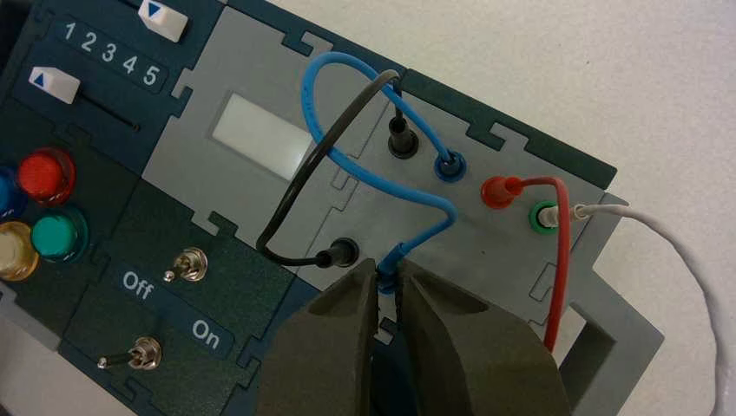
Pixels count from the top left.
For this image, determine the depth of the spot at x=384, y=352. Measure in m.
Answer:
about 0.166 meters
What's the distance from my viewpoint to the spot at x=399, y=207, in m?
Answer:
about 0.167 meters
What's the distance from my viewpoint to the spot at x=322, y=328, in m?
Answer:
about 0.079 meters
Give me the direct distance from the spot at x=384, y=352 to the spot at x=322, y=328. Measure in m.
Answer:
about 0.098 meters
